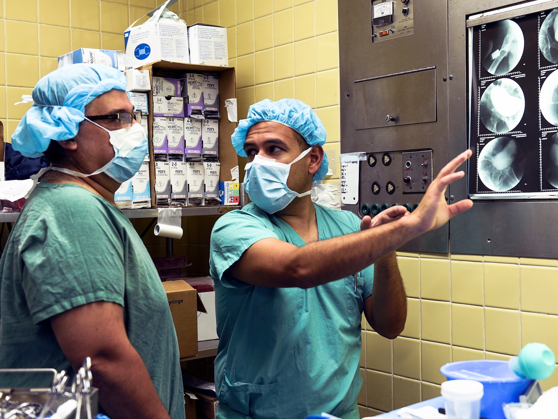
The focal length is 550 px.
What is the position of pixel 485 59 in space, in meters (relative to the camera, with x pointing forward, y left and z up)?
(1.95, -0.74, 0.53)

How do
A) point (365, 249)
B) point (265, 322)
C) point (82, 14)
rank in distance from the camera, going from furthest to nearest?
point (82, 14), point (265, 322), point (365, 249)

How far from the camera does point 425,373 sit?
85.3 inches

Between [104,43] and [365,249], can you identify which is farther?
[104,43]

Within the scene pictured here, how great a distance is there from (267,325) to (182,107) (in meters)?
1.52

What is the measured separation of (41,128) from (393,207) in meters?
0.87

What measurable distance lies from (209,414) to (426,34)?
1.99 meters

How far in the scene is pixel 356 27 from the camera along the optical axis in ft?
7.77

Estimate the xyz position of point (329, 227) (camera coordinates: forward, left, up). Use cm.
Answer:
(180, -16, -6)

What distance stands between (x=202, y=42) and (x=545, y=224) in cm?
180

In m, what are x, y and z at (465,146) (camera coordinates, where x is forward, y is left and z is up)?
(2.00, -0.68, 0.23)

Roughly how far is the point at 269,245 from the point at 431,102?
3.40ft

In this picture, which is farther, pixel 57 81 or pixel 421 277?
pixel 421 277

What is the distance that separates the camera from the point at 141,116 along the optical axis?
8.67ft

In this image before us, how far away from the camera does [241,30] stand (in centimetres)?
298

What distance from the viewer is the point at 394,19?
7.31 ft

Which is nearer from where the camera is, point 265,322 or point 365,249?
point 365,249

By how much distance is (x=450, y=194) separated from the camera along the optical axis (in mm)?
2043

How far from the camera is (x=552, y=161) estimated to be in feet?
5.87

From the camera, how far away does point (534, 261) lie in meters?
1.85

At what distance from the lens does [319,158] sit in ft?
6.10

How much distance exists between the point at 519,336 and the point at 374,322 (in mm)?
538

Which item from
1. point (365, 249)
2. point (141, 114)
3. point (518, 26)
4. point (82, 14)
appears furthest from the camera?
point (82, 14)
